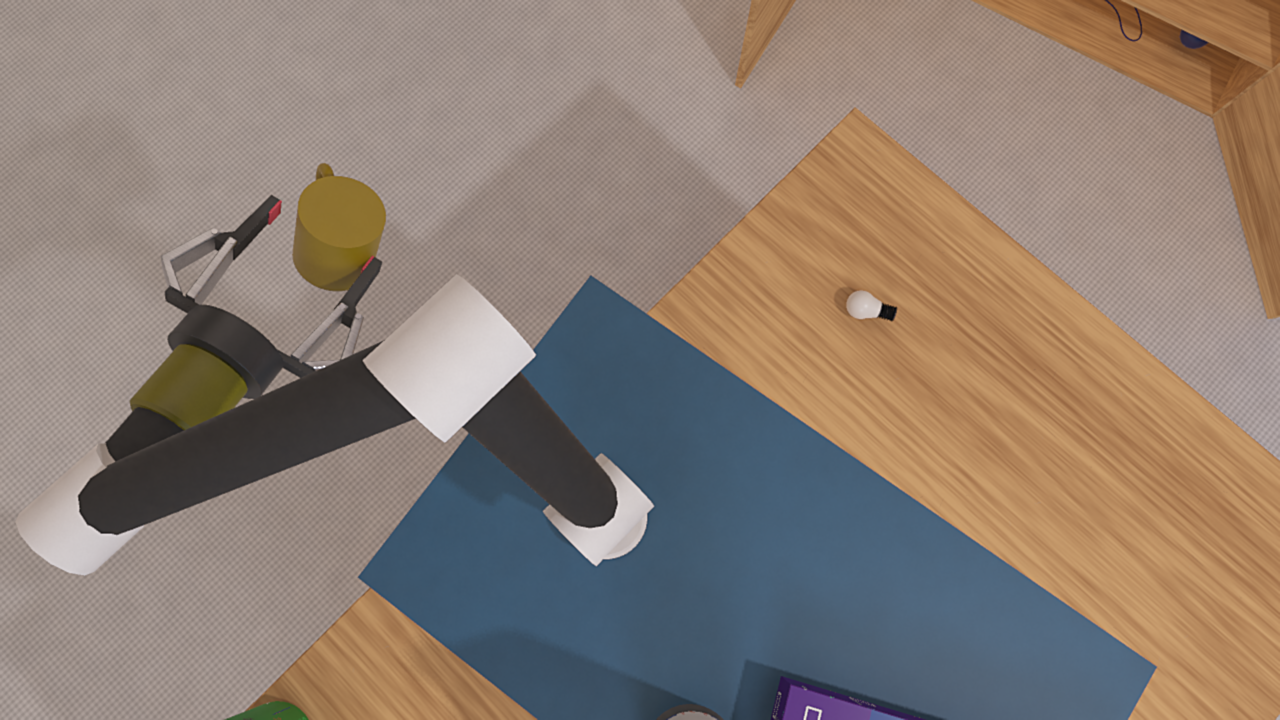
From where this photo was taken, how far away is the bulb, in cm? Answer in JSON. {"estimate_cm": 85.6}
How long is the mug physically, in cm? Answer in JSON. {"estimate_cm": 9.8}
